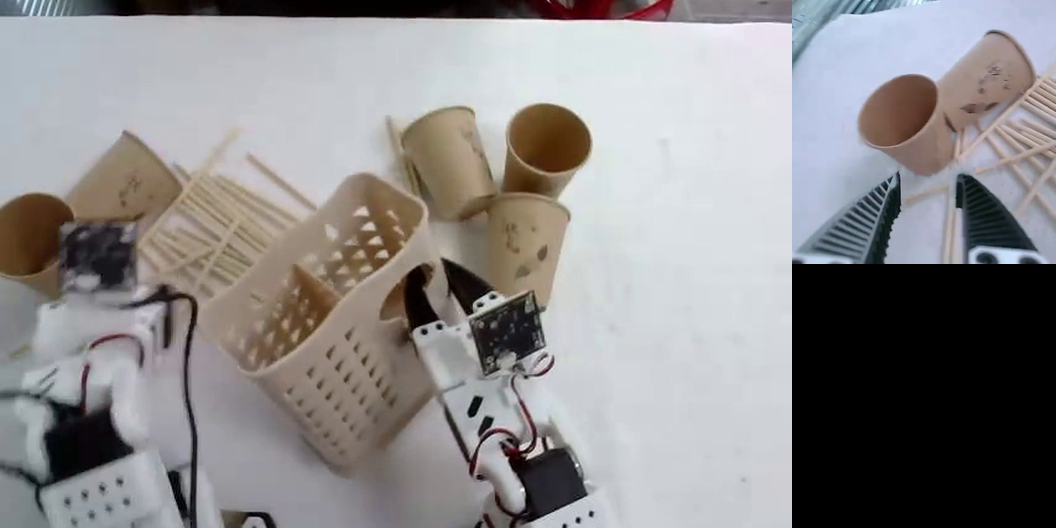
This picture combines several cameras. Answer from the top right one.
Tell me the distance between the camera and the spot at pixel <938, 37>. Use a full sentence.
The distance between the lens and the spot at pixel <938, 37> is 30.6 centimeters.
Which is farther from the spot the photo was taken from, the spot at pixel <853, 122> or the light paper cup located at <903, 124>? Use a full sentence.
Between the spot at pixel <853, 122> and the light paper cup located at <903, 124>, the greater distance from the camera belongs to the spot at pixel <853, 122>.
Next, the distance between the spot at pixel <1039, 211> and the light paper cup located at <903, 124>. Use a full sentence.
The straight-line distance between the spot at pixel <1039, 211> and the light paper cup located at <903, 124> is 12.4 centimeters.
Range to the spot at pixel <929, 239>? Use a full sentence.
The spot at pixel <929, 239> has a depth from the camera of 19.2 centimeters.
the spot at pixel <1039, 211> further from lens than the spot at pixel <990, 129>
No
